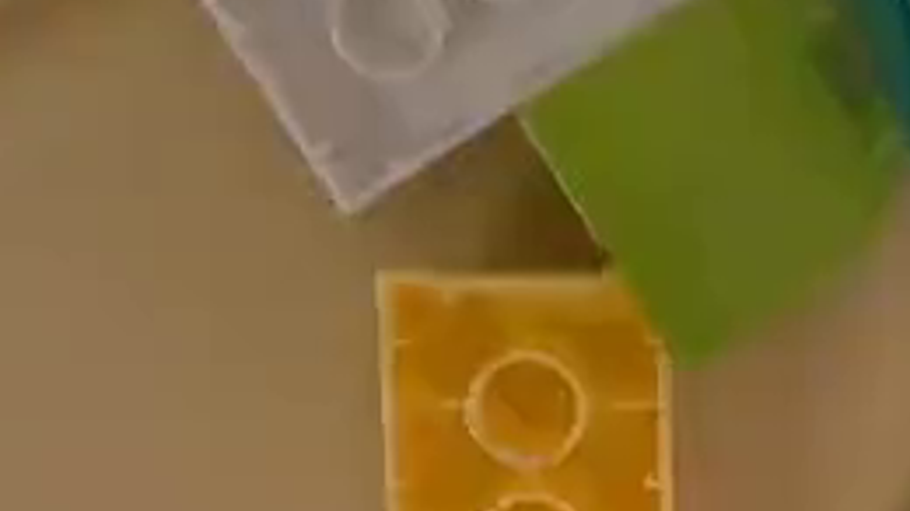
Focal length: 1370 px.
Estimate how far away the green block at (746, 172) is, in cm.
14.2
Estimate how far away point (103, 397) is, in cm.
17.8
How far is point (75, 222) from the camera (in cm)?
17.4
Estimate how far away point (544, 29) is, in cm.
15.4
